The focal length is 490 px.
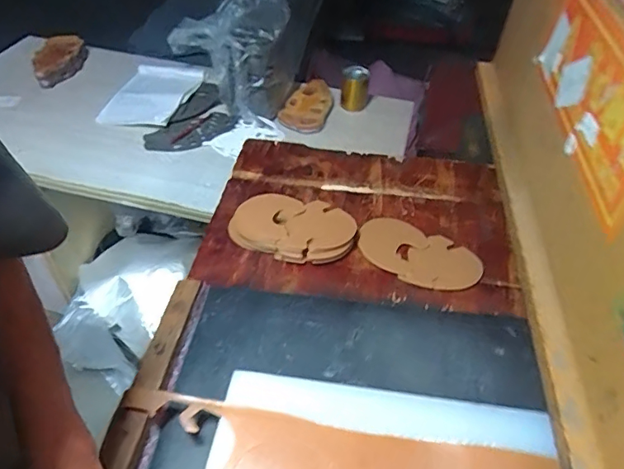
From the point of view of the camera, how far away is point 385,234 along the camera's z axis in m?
0.74

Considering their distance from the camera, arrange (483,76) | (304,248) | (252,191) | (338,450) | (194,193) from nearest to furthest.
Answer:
(338,450)
(304,248)
(252,191)
(483,76)
(194,193)

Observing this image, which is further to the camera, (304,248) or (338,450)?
(304,248)

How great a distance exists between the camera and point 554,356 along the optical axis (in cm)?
48.5

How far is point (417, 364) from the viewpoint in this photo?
0.60m

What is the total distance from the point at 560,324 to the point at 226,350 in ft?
1.24

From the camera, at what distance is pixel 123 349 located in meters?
1.35

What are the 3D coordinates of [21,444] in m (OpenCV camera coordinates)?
(-0.196, 0.142, 0.327)

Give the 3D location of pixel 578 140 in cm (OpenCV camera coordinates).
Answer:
(28.8, -10.1, 52.4)

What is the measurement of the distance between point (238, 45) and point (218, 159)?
254mm

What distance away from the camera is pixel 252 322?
2.053ft

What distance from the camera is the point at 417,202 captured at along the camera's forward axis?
0.80 meters

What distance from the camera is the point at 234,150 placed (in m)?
1.11

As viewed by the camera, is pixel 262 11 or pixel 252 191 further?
pixel 262 11

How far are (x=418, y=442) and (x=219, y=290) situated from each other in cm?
32.2

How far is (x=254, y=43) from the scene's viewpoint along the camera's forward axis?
1.08m

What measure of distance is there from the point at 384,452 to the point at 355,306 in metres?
0.21

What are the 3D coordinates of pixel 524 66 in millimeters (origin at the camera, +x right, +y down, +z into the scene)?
(318, -251, 725)

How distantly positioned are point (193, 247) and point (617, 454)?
1171 millimetres

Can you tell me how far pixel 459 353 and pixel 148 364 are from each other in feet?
1.22

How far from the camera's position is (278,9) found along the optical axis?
46.47 inches

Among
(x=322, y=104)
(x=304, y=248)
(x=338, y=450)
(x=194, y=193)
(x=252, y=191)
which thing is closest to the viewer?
(x=338, y=450)
